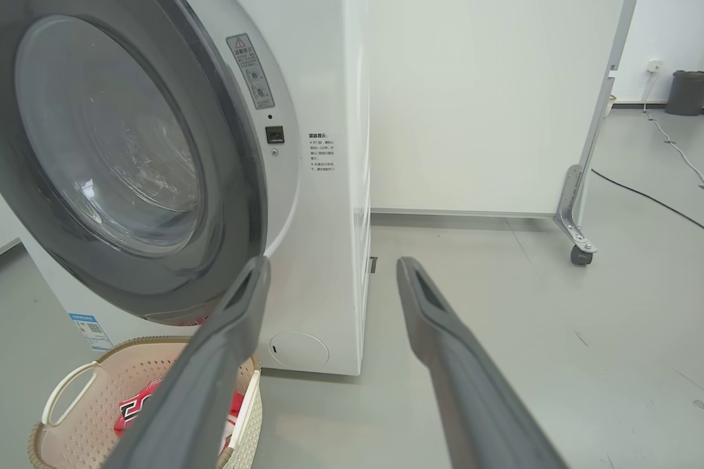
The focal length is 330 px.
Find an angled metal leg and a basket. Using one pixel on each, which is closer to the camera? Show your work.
Angled metal leg: pixel (565, 221), depth ≈ 92.4 cm
Basket: pixel (72, 440), depth ≈ 43.9 cm
Compare the depths: 43.9 < 92.4
Closer to the camera: basket
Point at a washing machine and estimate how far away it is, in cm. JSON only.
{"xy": [207, 160], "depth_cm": 30.0}
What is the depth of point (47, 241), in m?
0.476
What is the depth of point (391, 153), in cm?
94.1
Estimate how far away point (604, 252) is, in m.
0.890
